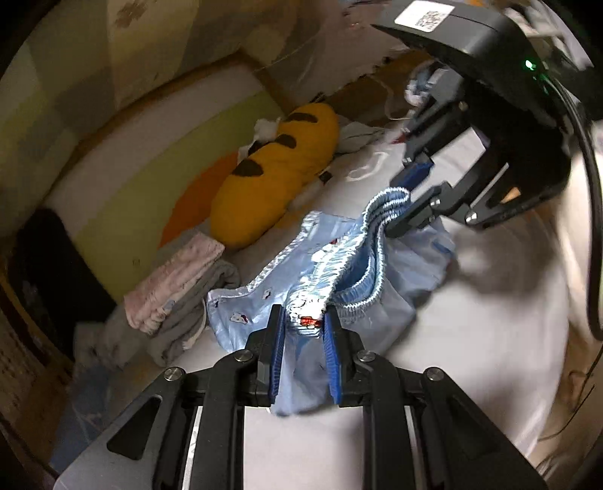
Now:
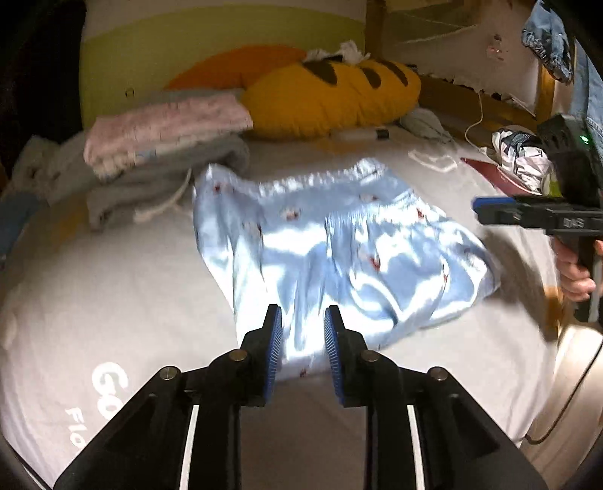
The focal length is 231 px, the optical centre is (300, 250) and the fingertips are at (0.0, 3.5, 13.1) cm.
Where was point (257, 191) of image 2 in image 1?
[246, 290]
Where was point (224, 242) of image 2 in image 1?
[227, 334]
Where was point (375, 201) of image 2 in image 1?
[318, 246]
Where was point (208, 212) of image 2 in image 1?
[216, 322]
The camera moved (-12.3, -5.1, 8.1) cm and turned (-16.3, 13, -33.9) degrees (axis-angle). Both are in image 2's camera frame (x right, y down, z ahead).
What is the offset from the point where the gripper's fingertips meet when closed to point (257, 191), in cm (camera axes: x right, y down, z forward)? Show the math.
In image 1: (246, 290)
Lens distortion: small
With the camera's turn undone = (246, 290) rotated by (16.3, -13, 33.9) degrees = (193, 171)
Parallax in x = 193 - 257 = -64 px
Pixels from centre = 193 - 300 = -107 px
Depth = (focal length * move right - pixels from centre * move ahead) / parallax = (231 * (-12.3) - (-107) * 8.1) / (-64) = (-2841.3 - (-866.7)) / (-64) = -1974.6 / (-64) = 30.9 cm
Right of the camera ≈ -5.9 cm
Down from the camera ≈ -8.2 cm
From the fingertips = (right, down, depth) - fingertips = (-5.9, -8.2, 30.9) - (0.0, 3.5, 13.1) = (-5.9, -11.7, 17.8) cm
If I closed now, would that point be between the fingertips? no
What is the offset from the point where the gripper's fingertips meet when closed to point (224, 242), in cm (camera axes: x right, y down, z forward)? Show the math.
In image 1: (227, 334)
Lens distortion: too large to triangulate
Depth ≈ 19.6 cm
Right of the camera ≈ -6.6 cm
Down from the camera ≈ -0.7 cm
From the fingertips = (right, down, depth) - fingertips = (-6.6, -0.7, 19.6) - (0.0, 3.5, 13.1) = (-6.6, -4.2, 6.5) cm
If I closed now, would that point be between the fingertips? no
